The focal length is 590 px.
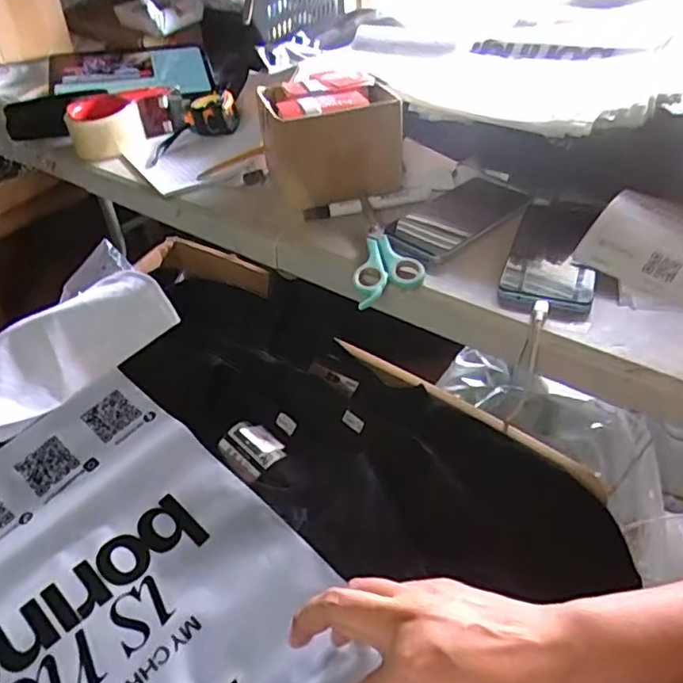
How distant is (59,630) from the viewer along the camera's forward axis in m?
0.37

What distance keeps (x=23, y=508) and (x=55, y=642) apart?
11.7 centimetres

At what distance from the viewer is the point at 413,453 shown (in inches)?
17.73

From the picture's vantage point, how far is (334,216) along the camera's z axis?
2.082 feet

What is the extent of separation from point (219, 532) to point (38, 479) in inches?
6.17

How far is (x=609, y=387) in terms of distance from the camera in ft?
1.47

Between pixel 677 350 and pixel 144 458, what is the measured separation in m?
0.42

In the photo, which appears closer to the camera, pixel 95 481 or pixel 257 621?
pixel 257 621

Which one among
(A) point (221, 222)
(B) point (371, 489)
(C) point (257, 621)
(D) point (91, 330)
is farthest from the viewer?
(A) point (221, 222)

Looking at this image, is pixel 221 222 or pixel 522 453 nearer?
pixel 522 453

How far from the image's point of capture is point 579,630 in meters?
0.30

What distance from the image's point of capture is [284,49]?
0.94 m

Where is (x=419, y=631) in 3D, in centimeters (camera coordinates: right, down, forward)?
(3.9, 14.7, 30.4)

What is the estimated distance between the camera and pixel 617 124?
0.60 m

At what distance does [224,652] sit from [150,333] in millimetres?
275

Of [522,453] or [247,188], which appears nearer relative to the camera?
[522,453]

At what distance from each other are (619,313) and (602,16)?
71.2cm

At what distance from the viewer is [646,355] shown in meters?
0.45

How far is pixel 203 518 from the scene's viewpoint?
0.43 metres

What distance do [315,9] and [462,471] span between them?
1.08 meters

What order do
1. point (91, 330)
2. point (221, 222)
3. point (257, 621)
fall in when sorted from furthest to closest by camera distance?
point (221, 222) → point (91, 330) → point (257, 621)

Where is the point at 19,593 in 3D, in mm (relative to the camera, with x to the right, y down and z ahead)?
(-214, 167, 389)

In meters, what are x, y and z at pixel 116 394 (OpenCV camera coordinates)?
(-0.194, 0.046, 0.504)
